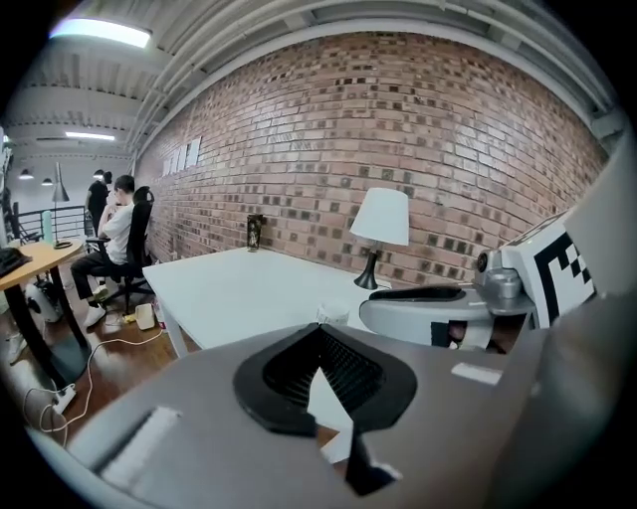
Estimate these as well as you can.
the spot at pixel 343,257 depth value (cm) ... 71.7
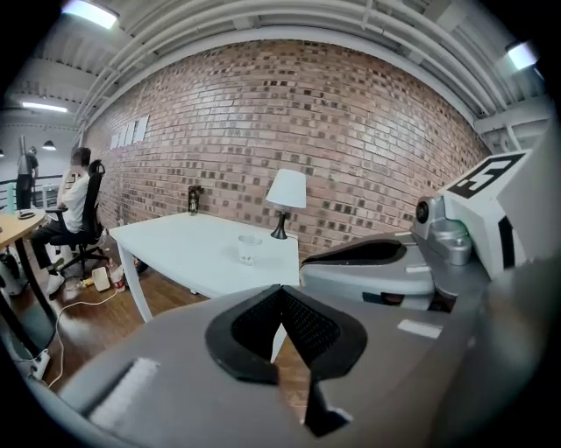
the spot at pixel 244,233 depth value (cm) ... 70.8
